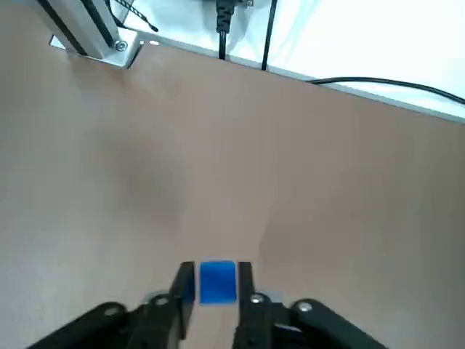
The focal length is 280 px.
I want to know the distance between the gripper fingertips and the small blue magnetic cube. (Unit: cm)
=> 0.9cm.
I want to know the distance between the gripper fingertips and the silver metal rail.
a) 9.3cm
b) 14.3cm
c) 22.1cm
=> c
